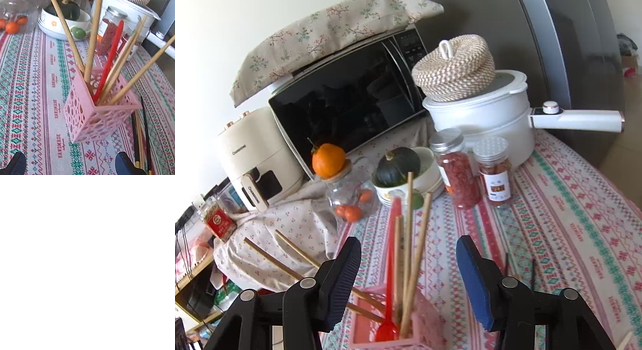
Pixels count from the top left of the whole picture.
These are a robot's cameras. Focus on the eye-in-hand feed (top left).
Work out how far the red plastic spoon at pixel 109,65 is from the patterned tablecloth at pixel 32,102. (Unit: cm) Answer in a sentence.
Measured in 3D, the distance from the red plastic spoon at pixel 109,65 to the patterned tablecloth at pixel 32,102 is 14.7 cm.
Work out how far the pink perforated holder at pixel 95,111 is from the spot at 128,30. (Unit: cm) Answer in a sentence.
Measured in 3D, the distance from the pink perforated holder at pixel 95,111 to the spot at 128,30 is 31.4 cm.
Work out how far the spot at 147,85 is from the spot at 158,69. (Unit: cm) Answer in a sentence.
Measured in 3D, the distance from the spot at 147,85 to the spot at 158,69 is 16.9 cm.
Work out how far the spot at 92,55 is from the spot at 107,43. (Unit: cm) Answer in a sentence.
Measured in 3D, the distance from the spot at 92,55 to the spot at 107,43 is 28.7 cm.
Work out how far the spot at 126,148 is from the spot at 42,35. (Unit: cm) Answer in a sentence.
Measured in 3D, the distance from the spot at 126,148 to the spot at 42,35 is 37.7 cm.
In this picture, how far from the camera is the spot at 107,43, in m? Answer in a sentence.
Along the camera's viewing axis, the spot at 107,43 is 0.424 m out.
